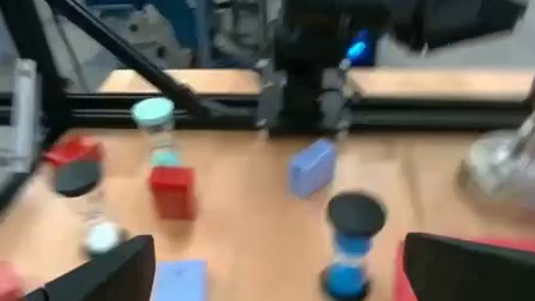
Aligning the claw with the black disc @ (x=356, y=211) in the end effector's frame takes 0.08 m to the right and 0.08 m down.
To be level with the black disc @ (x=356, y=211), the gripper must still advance 0.20 m.
